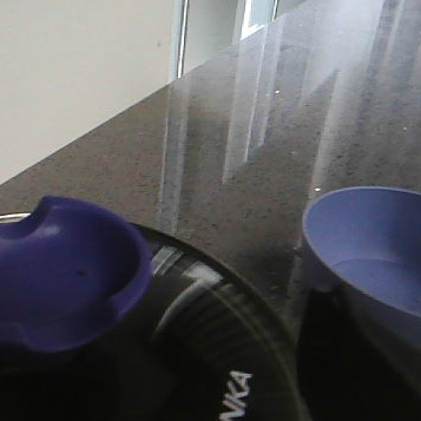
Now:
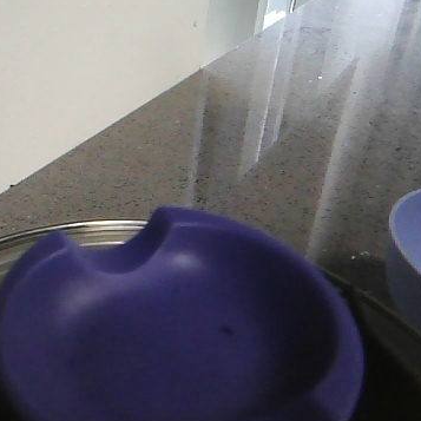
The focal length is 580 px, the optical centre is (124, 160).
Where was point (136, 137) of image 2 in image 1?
[102, 147]
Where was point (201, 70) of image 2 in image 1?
[166, 86]
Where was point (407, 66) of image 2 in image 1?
[359, 80]
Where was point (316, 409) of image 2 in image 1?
[112, 306]
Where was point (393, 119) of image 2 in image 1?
[339, 129]
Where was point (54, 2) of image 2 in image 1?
[23, 29]
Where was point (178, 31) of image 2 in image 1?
[144, 50]
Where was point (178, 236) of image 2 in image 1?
[54, 215]
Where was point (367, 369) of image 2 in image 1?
[149, 285]
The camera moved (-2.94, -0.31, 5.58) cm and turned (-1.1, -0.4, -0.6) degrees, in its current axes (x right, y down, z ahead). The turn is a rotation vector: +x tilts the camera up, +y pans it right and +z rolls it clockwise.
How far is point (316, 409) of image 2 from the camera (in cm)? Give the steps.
In image 1: (112, 306)
Lens distortion: small
Corrected for the turn = (112, 306) rotated by (1.1, 0.4, 0.6) degrees = (115, 294)
Shift in x = 115 - 316 = -201 px
Pixels from centre = 115 - 124 = -9 px
Depth = (focal length × move right - pixels from centre × move ahead) / shift = (580 × (-2.94) - (-9) × 5.58) / (-201) = (-1705.2 - (-50.22)) / (-201) = -1654.98 / (-201) = 8.2 cm
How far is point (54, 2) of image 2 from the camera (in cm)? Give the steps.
In image 1: (23, 29)
Lens distortion: small
Corrected for the turn = (23, 29) rotated by (1.1, 0.4, 0.6) degrees = (28, 16)
Shift in x = 28 - 54 = -26 px
Pixels from centre = 28 - 124 = -96 px
Depth = (focal length × move right - pixels from centre × move ahead) / shift = (580 × (-2.94) - (-96) × 5.58) / (-26) = (-1705.2 - (-535.68)) / (-26) = -1169.52 / (-26) = 45.0 cm
